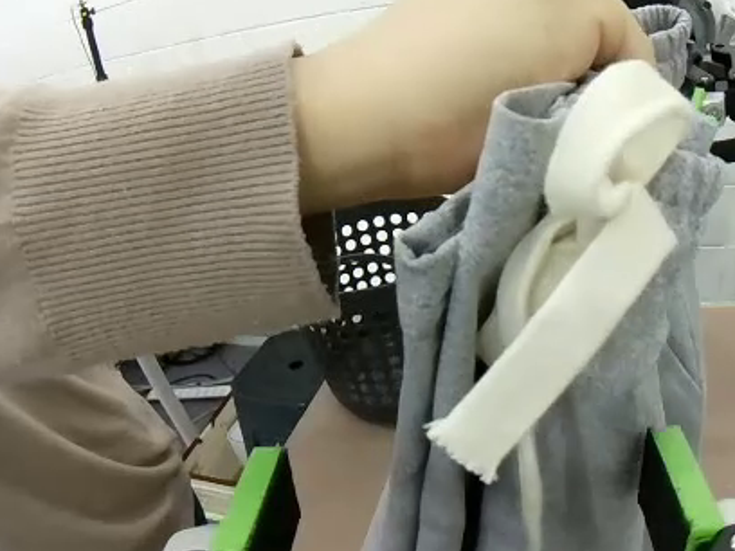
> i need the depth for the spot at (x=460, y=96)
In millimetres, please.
Looks like 166 mm.
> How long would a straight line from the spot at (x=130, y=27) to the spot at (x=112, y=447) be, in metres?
My estimate is 1.756 m.
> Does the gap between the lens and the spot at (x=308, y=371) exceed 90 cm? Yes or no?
yes
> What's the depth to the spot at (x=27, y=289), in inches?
Estimated at 7.1 in.
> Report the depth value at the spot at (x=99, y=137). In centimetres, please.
Close to 16.9 cm.
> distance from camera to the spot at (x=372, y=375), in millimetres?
Around 714 mm.
